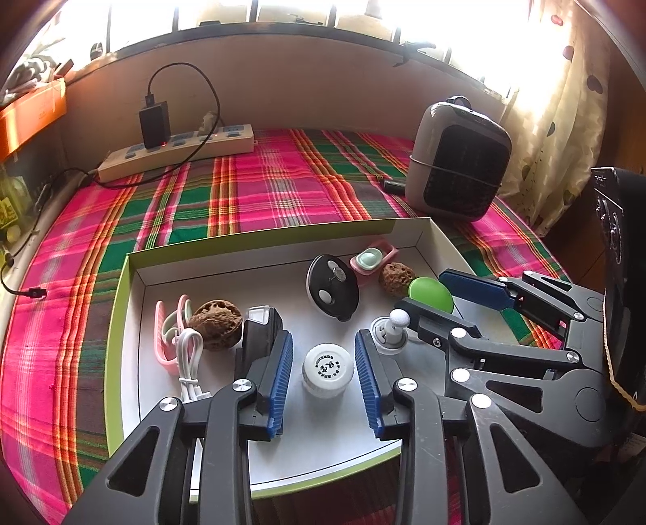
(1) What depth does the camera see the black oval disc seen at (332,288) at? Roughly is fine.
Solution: The camera is 16 cm from the black oval disc seen at (332,288).
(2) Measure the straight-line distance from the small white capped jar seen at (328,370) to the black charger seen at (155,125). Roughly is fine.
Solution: Straight line: 39 cm.
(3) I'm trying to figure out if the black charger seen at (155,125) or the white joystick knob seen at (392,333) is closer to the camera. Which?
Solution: Closer: the white joystick knob
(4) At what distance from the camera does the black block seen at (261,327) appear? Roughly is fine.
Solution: 12 cm from the camera.
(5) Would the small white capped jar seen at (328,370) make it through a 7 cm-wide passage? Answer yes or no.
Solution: Yes.
